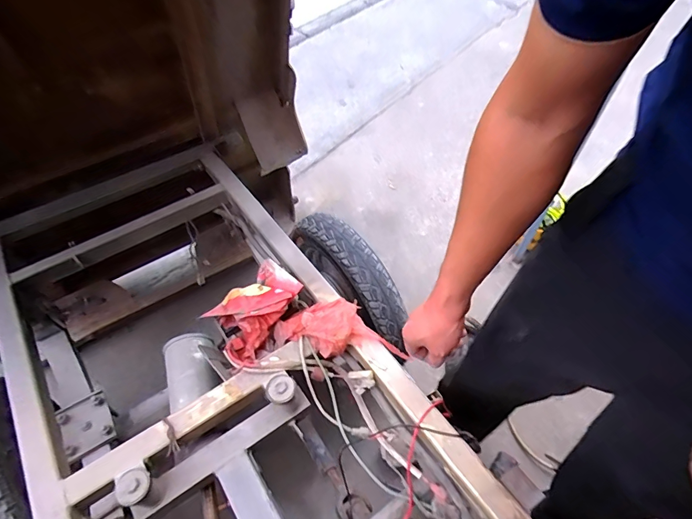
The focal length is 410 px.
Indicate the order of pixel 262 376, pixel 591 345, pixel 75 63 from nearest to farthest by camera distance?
1. pixel 591 345
2. pixel 262 376
3. pixel 75 63

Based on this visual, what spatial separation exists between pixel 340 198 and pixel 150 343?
0.775 metres

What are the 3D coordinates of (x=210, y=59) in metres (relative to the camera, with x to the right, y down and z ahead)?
(-0.262, -0.389, 0.818)

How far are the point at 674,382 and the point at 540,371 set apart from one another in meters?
0.167

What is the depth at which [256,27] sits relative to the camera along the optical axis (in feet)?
2.735

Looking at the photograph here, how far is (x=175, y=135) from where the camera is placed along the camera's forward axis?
93.3 centimetres

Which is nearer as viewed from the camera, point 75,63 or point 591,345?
point 591,345

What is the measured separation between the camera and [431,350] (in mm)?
510

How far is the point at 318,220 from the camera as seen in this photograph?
3.050ft

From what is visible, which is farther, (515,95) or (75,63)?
(75,63)

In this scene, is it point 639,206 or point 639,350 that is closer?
point 639,206

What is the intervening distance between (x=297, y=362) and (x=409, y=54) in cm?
175.4

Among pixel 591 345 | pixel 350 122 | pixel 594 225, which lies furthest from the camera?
pixel 350 122

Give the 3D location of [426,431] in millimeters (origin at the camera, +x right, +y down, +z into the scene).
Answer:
(116, 247, 576)

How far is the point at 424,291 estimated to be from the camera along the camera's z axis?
1288mm

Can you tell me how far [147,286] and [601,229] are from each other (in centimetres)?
122.0

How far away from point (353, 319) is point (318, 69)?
4.779 feet

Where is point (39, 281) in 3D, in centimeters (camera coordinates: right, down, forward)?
(-55.7, 4.1, 76.0)

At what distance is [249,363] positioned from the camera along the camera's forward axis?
0.631 meters

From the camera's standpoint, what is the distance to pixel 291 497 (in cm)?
91.1

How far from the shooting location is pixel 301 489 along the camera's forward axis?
0.921 metres

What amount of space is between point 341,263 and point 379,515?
1.502 ft

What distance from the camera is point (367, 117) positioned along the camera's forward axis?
177.6 cm
